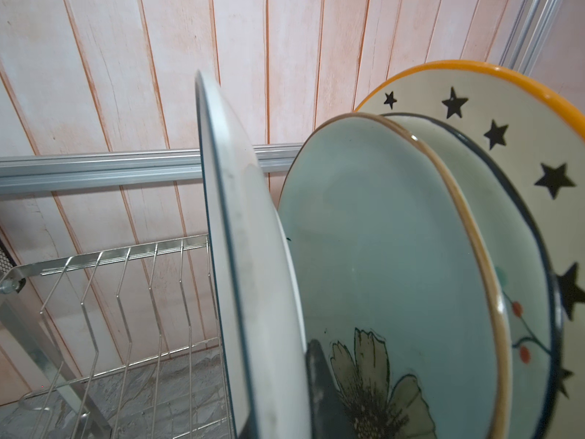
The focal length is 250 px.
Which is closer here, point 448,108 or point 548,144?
point 548,144

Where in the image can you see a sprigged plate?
(522, 243)

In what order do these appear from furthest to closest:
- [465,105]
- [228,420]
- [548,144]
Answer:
[465,105]
[548,144]
[228,420]

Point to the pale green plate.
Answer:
(377, 235)

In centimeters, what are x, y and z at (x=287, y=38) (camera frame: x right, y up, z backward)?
(-0.6, 22.5, -32.5)

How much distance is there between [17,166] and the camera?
0.884ft

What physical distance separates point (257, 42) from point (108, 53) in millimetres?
172

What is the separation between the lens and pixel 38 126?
287mm

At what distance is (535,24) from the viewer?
0.382 meters

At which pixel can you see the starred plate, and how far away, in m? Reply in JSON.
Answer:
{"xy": [575, 182], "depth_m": 0.084}

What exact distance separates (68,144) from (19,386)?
42.9 cm

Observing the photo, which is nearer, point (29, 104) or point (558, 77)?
point (29, 104)

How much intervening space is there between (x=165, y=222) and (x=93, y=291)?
0.532 ft

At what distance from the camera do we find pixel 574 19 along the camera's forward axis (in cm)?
36.2

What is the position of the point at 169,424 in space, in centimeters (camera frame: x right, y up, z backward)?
(-20.2, -31.4, -40.9)

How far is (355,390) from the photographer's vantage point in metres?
0.069

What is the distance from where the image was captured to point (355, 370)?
0.150 m

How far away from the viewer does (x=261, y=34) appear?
0.314 metres

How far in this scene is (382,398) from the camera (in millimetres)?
132

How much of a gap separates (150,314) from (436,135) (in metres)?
0.501
